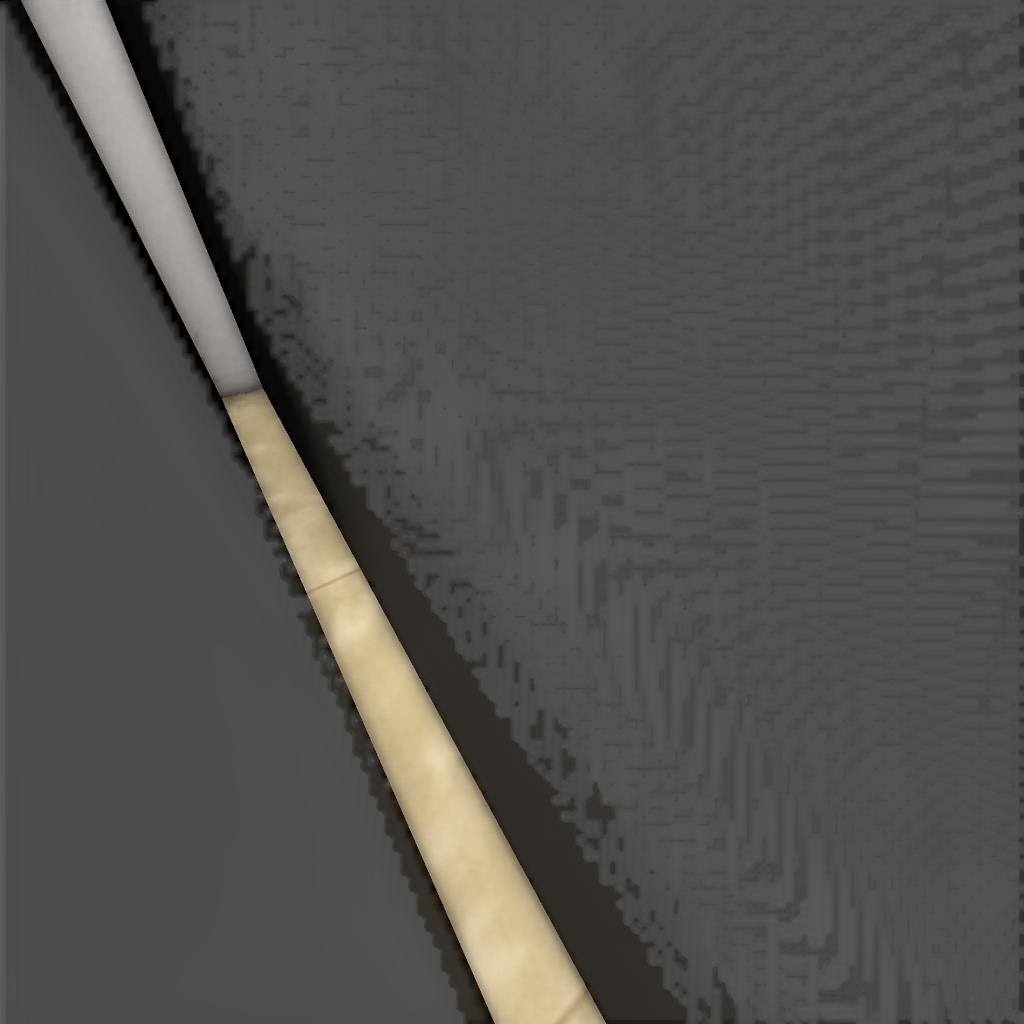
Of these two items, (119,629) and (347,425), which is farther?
(347,425)

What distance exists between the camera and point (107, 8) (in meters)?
0.37

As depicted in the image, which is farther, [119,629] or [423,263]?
[423,263]

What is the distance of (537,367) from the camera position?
2.56 inches

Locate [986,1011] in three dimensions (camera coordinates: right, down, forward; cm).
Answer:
(5.1, 5.4, 4.5)

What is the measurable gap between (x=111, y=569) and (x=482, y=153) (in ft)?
0.23

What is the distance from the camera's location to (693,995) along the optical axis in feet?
0.38

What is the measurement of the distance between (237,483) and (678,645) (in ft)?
0.89

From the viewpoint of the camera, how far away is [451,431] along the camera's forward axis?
0.10 meters

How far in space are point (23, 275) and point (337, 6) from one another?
0.07 meters

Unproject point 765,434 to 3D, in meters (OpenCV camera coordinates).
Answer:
(0.025, -0.008, 0.040)

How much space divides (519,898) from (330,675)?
0.742 feet

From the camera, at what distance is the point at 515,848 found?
30.9 cm

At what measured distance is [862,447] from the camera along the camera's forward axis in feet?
0.11

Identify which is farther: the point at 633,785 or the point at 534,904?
the point at 534,904

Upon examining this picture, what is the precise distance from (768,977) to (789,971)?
0.036 feet

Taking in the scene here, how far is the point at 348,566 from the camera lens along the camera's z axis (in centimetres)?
47.6

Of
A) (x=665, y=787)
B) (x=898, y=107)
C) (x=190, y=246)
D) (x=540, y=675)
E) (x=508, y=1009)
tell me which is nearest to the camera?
(x=898, y=107)

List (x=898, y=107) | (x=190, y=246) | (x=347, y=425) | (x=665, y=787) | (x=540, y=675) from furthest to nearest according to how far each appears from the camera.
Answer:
(x=190, y=246) > (x=347, y=425) > (x=540, y=675) > (x=665, y=787) > (x=898, y=107)

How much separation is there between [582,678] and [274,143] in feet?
0.60

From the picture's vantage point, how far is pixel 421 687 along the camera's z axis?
399mm

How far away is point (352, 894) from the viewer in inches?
3.30

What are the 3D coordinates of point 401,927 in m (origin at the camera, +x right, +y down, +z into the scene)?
(-0.031, 0.118, 0.117)
